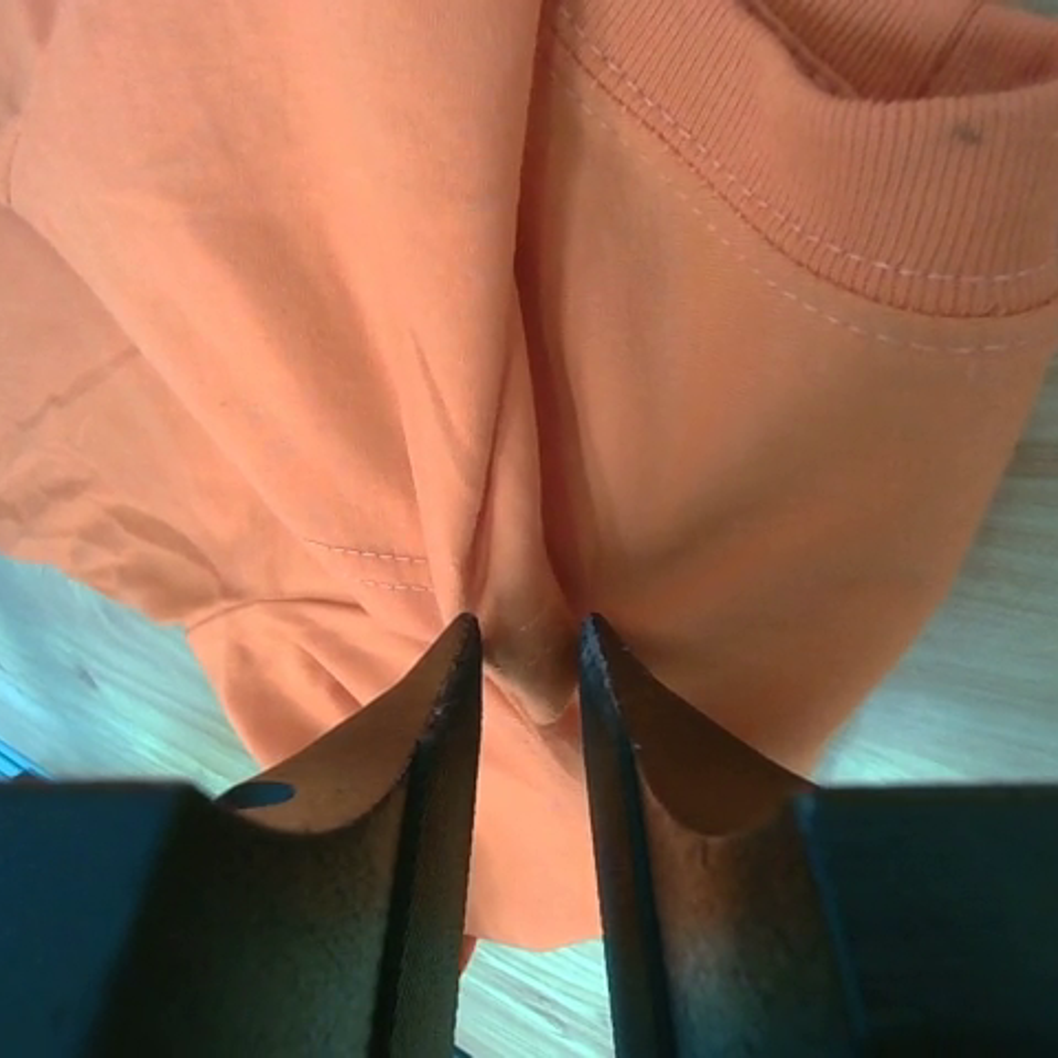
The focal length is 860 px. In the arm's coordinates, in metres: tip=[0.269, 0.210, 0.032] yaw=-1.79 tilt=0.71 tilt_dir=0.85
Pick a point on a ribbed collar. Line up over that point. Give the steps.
Ribbed collar: pixel (834, 179)
Spot straight below the gripper: (531, 642)
Error right in the image: about 0.041 m
Error up in the image: about 0.080 m
Image right, in the arm's axes = (cos(yaw), sin(yaw)) = (cos(-1.79), sin(-1.79)) = (-0.217, -0.976)
Image up, in the arm's axes = (-sin(yaw), cos(yaw)) = (0.976, -0.217)
Move = error right * image right + error up * image up = 0.041 * (-0.217, -0.976) + 0.080 * (0.976, -0.217) = (0.069, -0.057) m
Goal = tip + move = (0.269, 0.210) + (0.069, -0.057) = (0.338, 0.153) m
Length of the move = sqrt(0.069^2 + (-0.057)^2) = 0.089 m
Lined up to begin with (within 0.02 m)? 0.089 >= 0.02, so no
